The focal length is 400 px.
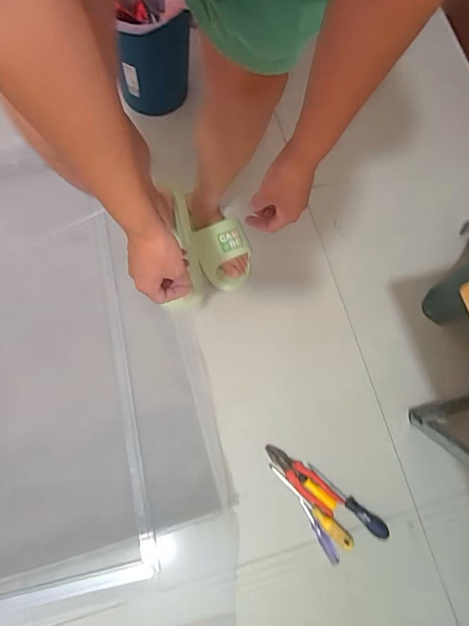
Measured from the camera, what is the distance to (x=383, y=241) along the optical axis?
105.0cm

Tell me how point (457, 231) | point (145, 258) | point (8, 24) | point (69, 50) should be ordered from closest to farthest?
point (8, 24)
point (69, 50)
point (145, 258)
point (457, 231)

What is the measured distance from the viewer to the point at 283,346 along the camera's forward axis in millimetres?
964

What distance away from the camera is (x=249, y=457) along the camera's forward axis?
855 mm

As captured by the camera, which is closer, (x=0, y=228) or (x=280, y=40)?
(x=280, y=40)

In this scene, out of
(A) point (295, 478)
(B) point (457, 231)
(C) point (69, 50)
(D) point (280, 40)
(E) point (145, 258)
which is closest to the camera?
(C) point (69, 50)

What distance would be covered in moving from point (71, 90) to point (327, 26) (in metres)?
0.22

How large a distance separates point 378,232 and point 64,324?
81.3cm

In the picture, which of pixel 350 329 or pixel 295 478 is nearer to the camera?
pixel 295 478

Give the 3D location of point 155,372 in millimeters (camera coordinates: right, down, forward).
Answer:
(-175, 135, 882)

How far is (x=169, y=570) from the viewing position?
77.0 centimetres

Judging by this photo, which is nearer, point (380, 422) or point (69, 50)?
point (69, 50)

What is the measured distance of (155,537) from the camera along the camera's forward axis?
0.78 meters

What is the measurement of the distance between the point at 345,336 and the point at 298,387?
0.17 meters

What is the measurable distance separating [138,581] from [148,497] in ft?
0.56

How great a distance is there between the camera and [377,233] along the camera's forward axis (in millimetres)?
1055

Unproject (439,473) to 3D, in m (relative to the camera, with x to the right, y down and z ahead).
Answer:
(0.450, 0.355, 0.843)

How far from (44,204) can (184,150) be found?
16.65 inches

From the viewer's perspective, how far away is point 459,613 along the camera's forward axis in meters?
0.76

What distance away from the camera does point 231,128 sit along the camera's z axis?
62.6 cm

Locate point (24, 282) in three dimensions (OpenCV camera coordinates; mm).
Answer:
(-509, -67, 991)

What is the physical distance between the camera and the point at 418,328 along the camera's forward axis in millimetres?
973

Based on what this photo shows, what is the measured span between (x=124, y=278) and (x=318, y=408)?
544 mm
